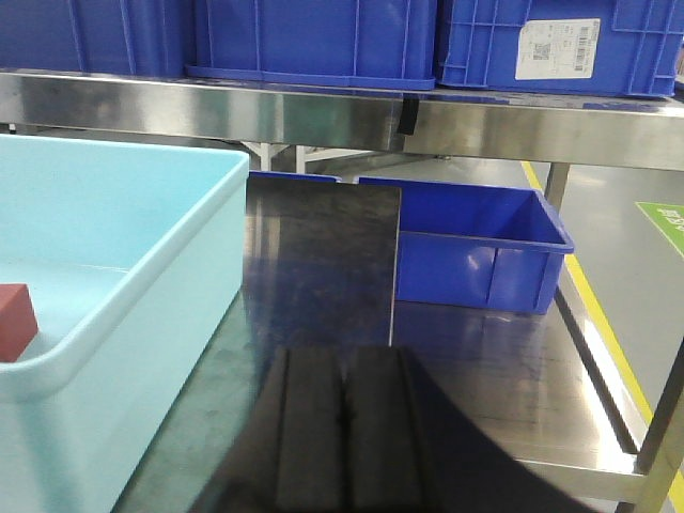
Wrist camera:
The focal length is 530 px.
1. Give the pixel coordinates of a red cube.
(15, 322)
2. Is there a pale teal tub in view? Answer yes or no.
Yes.
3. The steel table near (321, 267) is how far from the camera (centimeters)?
44.6 cm.
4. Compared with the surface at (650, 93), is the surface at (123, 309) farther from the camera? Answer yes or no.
No.
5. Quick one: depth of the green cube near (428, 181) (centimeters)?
I can't find the green cube in this picture.
